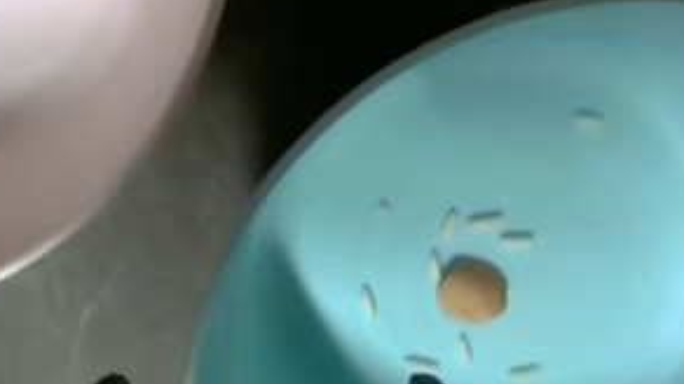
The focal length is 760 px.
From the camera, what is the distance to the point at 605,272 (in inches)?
6.24

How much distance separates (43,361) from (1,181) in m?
0.049

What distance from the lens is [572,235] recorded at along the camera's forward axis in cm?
15.5

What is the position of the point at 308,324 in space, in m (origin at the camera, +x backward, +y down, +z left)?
(-0.152, 0.026, 0.007)

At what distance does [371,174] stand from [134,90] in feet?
0.165

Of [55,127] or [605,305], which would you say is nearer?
[55,127]

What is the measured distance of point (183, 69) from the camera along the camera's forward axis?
3.65 inches

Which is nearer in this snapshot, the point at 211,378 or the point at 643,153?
the point at 211,378

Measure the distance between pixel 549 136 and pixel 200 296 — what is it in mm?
74

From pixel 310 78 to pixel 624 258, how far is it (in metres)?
0.072

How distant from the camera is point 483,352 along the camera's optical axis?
161 millimetres

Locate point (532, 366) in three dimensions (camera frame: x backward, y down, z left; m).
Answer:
(-0.164, 0.036, -0.039)

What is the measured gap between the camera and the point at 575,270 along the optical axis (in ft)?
0.517

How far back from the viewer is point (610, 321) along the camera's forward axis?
0.163 m

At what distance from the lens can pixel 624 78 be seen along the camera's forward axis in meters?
0.141

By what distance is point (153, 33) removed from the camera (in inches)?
4.59

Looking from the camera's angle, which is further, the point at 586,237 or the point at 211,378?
the point at 586,237

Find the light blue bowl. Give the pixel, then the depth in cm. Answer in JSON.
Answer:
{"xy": [619, 286], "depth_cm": 16.0}
